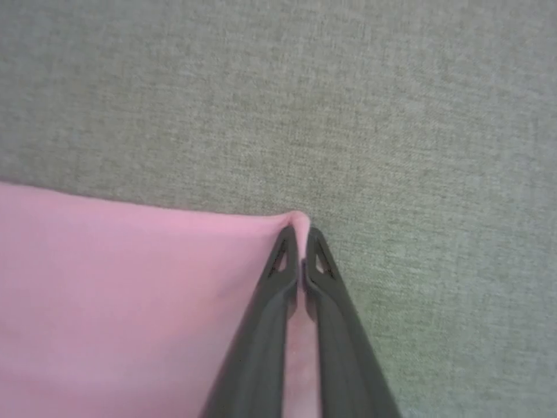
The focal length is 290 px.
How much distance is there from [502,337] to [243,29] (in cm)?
14.4

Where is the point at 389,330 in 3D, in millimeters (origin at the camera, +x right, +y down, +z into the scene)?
(39, 42, 98)

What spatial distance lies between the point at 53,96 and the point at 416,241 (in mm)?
135

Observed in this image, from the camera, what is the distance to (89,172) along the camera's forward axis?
98mm

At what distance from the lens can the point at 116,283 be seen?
0.097 m

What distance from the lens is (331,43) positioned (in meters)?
0.099

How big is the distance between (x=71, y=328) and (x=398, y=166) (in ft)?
0.408

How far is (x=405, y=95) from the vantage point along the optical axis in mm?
99

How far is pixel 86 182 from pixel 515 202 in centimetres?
15.1

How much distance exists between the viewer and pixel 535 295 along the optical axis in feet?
0.325

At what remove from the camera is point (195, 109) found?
3.88 inches

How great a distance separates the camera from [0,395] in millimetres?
99

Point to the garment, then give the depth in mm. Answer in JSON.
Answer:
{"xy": [93, 302], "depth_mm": 97}

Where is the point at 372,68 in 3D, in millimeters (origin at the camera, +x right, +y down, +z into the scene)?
(34, -50, 99)

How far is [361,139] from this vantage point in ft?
0.323
